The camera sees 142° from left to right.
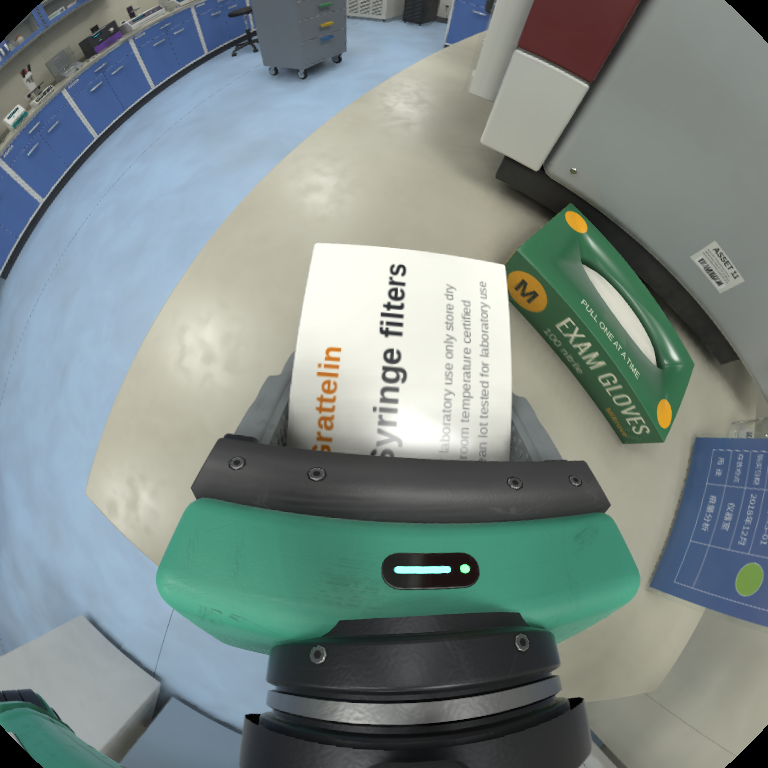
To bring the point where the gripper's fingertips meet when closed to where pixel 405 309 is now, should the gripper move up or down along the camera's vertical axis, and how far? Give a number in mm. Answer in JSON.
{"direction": "up", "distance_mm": 25}

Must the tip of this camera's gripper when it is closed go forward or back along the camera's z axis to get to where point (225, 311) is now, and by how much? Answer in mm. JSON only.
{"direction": "forward", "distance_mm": 105}

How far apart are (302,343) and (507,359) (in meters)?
0.09

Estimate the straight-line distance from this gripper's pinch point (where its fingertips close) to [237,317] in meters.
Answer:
0.19

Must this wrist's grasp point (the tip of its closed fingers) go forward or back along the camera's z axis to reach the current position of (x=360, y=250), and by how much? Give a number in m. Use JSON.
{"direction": "back", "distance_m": 0.037}

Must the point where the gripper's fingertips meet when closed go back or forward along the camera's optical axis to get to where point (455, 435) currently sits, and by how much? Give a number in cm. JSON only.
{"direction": "back", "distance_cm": 4.8}

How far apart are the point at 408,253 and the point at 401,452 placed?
0.09 m

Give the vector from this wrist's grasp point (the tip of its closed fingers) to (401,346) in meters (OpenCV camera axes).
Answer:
(0.000, -0.009, -0.043)

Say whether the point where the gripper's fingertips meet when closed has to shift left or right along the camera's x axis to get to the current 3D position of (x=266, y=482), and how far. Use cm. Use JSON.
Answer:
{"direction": "left", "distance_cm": 3.5}

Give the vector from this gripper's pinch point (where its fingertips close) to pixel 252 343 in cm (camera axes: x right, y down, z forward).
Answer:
(-12.8, -3.2, 10.1)

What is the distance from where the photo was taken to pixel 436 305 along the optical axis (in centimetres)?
12.5

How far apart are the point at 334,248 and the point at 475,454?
4.17 inches

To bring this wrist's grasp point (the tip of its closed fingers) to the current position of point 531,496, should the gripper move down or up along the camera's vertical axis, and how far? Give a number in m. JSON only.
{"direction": "down", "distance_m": 0.034}

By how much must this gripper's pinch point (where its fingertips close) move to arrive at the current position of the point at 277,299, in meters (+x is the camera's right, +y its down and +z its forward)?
(-0.108, -0.075, 0.110)

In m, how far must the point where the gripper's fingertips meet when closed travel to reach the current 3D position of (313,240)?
0.20

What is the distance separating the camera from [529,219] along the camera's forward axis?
1.024 feet

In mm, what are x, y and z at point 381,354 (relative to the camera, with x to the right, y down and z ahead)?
(-1, -12, 120)

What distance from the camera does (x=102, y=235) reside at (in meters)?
1.19

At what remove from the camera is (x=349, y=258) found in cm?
12.7

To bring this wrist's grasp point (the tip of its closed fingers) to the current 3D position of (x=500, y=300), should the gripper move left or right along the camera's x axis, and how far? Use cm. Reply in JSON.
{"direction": "right", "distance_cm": 4.5}
